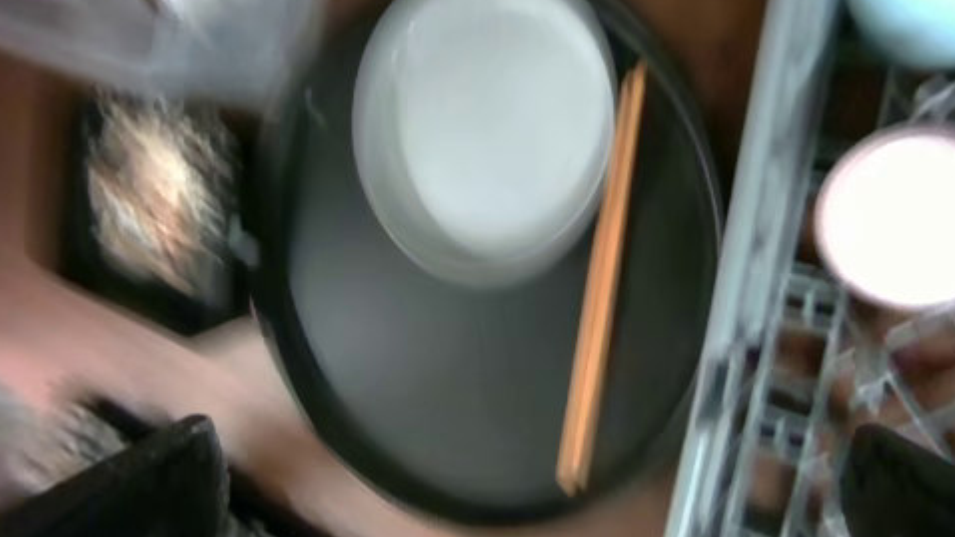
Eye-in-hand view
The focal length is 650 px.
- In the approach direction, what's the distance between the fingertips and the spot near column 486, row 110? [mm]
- About 334 millimeters.
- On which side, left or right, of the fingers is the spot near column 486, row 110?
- I'm going with left.
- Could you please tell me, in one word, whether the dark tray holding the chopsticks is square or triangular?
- Round
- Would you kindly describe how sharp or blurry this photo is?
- The photo is blurry overall, especially towards the left side.
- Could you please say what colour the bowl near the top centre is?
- The bowl is white.
